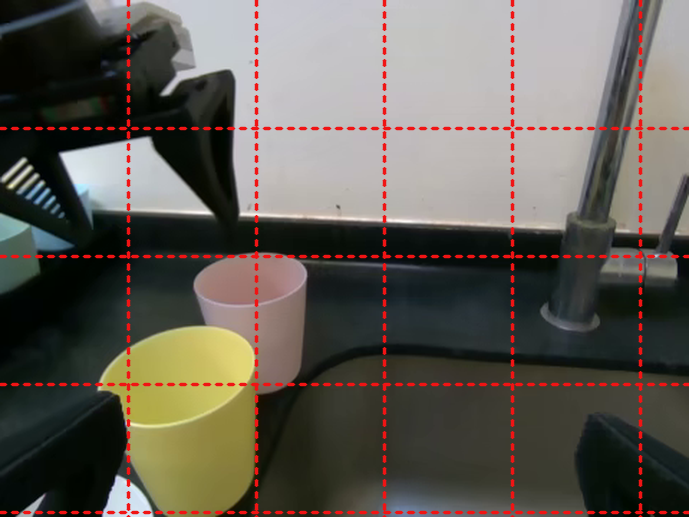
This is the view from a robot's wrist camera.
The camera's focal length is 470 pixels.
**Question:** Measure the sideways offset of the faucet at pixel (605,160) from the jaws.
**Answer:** With respect to the gripper tips, the lateral displacement of the faucet at pixel (605,160) is 0.185 meters right.

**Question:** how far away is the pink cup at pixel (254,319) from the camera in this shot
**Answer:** The z-distance from the camera to the pink cup at pixel (254,319) is 0.300 meters.

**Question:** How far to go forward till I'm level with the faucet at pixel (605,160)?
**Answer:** Projected onto the approach axis, the distance from the fingertips to the faucet at pixel (605,160) comes to 0.276 meters.

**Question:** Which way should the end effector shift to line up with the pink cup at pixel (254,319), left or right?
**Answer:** For alignment with the pink cup at pixel (254,319), the direction of travel is left.

